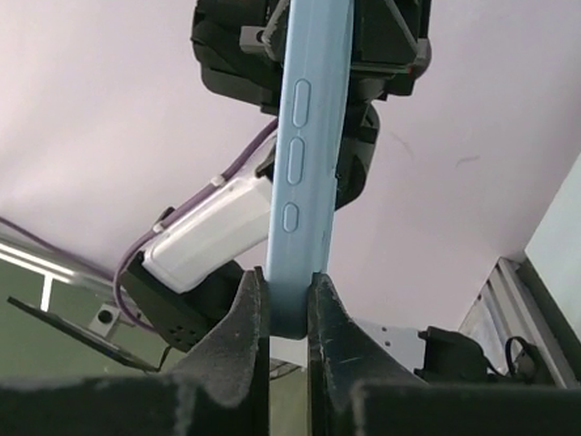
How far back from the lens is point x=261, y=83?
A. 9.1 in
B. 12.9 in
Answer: B. 12.9 in
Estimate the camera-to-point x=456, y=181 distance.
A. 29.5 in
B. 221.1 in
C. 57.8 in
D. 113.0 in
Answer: A. 29.5 in
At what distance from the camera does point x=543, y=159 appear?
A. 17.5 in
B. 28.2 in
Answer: B. 28.2 in
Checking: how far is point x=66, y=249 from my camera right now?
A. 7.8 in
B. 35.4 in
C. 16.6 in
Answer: B. 35.4 in
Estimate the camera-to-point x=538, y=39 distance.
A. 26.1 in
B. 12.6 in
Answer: A. 26.1 in
